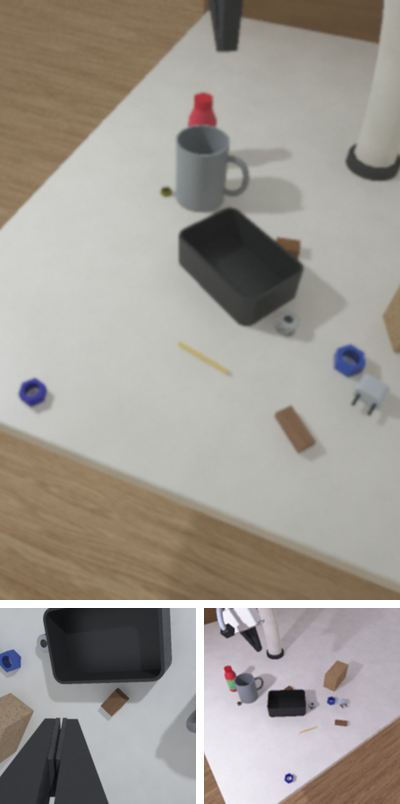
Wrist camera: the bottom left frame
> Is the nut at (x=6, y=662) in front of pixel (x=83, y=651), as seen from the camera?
Nope
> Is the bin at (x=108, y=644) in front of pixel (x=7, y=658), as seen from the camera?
Yep
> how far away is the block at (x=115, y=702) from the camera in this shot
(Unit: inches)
Its depth is about 14.7 inches.
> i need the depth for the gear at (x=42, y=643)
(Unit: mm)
Its depth is about 390 millimeters.
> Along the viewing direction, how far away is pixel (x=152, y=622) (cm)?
It's 32.9 centimeters away.
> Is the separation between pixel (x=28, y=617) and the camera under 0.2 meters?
Nope
